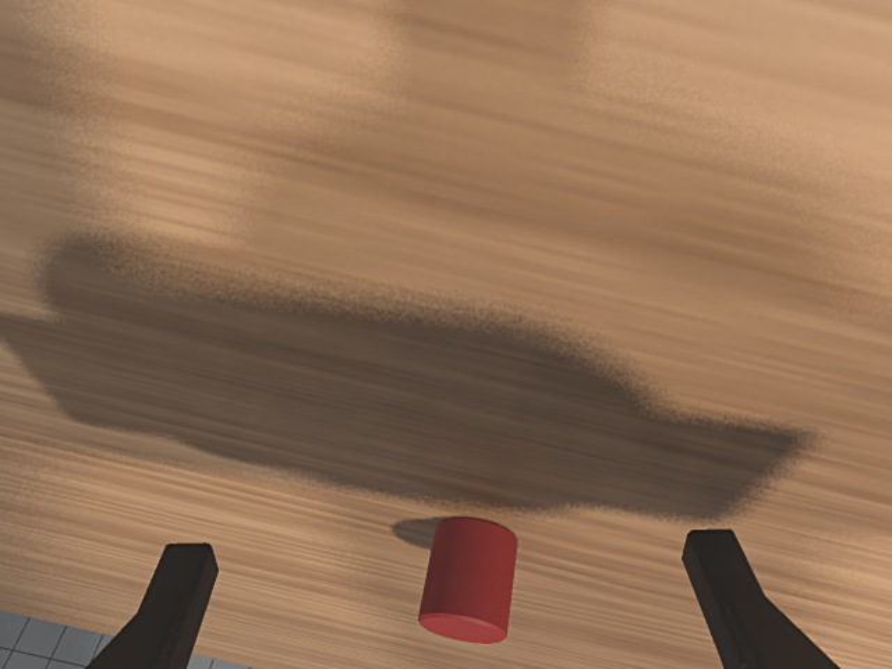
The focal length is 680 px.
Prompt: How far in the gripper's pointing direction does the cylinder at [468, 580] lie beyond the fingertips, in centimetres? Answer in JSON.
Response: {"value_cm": 1.2}

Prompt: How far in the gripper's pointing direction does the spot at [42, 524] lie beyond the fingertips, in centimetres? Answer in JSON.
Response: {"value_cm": 7.4}

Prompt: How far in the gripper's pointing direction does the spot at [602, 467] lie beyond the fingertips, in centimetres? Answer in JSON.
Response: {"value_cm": 0.8}

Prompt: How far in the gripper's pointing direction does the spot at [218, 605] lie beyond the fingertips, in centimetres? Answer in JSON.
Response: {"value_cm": 9.1}

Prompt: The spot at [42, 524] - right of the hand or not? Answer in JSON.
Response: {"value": false}

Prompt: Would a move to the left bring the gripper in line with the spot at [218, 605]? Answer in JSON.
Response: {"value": true}

